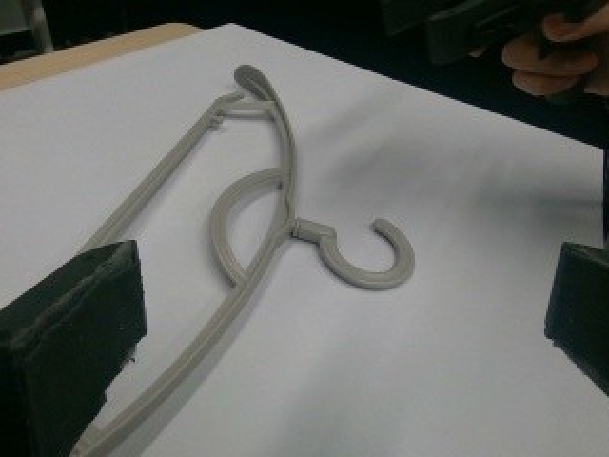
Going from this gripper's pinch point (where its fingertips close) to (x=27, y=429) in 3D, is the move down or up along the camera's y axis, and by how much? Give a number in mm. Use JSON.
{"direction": "down", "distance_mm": 18}

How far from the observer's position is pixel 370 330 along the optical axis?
0.235 meters

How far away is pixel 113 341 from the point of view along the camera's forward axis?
74 mm

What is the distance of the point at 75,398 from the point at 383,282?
8.45 inches

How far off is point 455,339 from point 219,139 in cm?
24.6

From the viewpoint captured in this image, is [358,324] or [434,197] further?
[434,197]

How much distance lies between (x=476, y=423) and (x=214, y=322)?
14.3 cm

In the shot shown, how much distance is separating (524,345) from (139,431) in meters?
0.213

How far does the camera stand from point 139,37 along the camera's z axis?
556 millimetres

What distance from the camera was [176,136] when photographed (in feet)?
1.163

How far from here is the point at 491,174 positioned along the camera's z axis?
384 mm

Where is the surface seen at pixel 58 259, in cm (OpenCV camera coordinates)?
(-14.2, 1.8, 23.9)

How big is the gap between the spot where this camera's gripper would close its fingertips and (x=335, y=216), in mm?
193

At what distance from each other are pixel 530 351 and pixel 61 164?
0.338m

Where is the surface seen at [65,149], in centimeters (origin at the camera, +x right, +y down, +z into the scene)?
(-18.3, -6.1, 31.7)

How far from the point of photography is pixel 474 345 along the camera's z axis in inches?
9.40

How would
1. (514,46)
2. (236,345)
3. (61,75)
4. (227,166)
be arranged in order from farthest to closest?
(61,75) > (227,166) > (514,46) > (236,345)

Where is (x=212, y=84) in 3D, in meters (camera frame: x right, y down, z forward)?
(-0.096, -0.151, 0.433)

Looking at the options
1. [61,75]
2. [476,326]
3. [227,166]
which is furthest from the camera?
[61,75]

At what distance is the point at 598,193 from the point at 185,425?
41.2 cm

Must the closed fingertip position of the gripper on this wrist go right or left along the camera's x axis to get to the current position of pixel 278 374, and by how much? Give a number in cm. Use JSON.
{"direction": "left", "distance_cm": 2.4}

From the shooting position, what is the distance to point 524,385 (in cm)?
22.4

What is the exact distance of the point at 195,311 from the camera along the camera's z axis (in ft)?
0.749

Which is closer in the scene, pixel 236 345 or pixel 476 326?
pixel 236 345

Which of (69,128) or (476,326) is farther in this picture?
(69,128)

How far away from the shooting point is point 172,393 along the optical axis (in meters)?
0.193

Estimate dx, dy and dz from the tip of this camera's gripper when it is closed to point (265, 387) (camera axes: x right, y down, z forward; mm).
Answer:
(-30, 70, 88)
